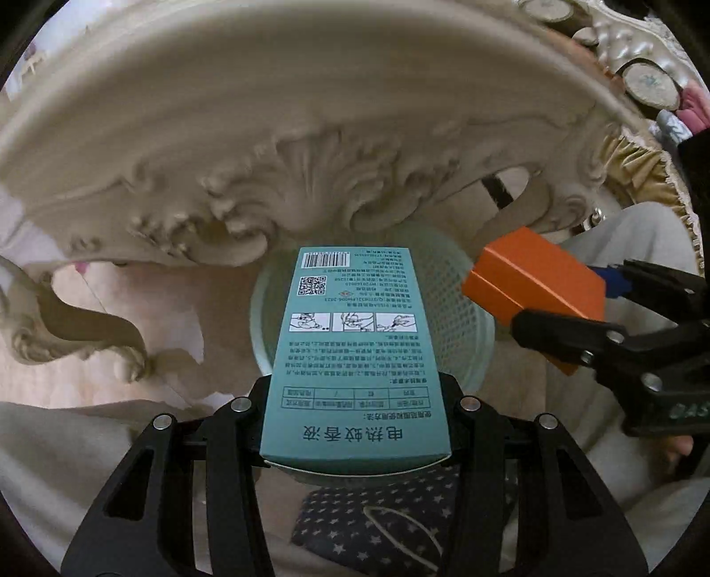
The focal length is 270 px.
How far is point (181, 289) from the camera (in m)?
0.472
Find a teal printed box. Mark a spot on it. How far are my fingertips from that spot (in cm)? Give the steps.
Where the fingertips would meet: pixel (354, 359), depth ~ 13.1 cm
Teal printed box: pixel (353, 403), depth ~ 6.3 cm
Forward = object depth - fingertip depth = 6.3 - 13.1 = -6.8 cm
Right of the fingertips ~ 0.0 cm
Down from the fingertips ~ -0.6 cm
Distance = sqrt(forward**2 + right**2 + down**2) = sqrt((-6.8)**2 + 0.0**2 + (-0.6)**2) = 6.8 cm
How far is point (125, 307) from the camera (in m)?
0.433
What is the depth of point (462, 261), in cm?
29.8
